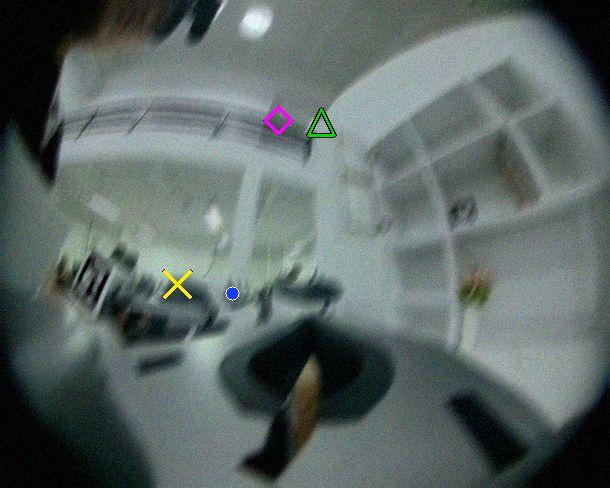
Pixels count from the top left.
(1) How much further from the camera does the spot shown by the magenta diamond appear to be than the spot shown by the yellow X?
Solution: 2.70 metres.
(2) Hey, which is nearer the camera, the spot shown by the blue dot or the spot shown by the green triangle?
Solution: The spot shown by the blue dot.
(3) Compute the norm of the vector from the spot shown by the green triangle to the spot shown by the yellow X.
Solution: 2.90 metres.
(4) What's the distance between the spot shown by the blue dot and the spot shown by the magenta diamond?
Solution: 4.49 metres.
